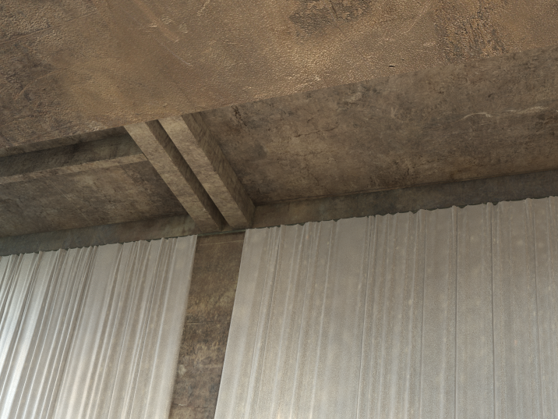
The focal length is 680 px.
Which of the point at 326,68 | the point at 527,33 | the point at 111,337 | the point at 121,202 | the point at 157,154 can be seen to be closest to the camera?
the point at 527,33

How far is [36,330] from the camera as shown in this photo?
46.9 ft

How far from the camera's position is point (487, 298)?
11.4m

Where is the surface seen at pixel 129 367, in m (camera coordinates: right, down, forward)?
(-2.91, 3.03, 12.95)

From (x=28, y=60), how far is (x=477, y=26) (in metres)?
2.38

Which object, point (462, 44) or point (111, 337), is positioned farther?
point (111, 337)

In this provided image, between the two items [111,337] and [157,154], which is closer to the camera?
[157,154]

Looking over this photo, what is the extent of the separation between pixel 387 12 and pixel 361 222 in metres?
9.73

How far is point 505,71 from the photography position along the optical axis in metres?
11.0

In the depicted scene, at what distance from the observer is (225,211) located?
45.2ft

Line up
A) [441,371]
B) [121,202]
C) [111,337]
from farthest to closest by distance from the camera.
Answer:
[121,202] → [111,337] → [441,371]

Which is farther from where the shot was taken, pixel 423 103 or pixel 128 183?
pixel 128 183

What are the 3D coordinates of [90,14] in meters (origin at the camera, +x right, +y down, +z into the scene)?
(-0.96, -0.97, 3.67)

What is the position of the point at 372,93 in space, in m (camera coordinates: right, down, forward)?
(1.49, -1.81, 11.60)

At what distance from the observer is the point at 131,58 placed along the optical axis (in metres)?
3.88

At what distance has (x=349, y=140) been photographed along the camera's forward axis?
12541 millimetres

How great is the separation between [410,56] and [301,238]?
977 cm

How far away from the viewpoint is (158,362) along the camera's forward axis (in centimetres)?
1273

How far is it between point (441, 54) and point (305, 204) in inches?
410

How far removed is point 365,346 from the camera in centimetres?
1150

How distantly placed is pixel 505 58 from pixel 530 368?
461 cm

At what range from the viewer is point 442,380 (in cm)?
1076

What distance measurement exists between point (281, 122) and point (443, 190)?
3.30 metres
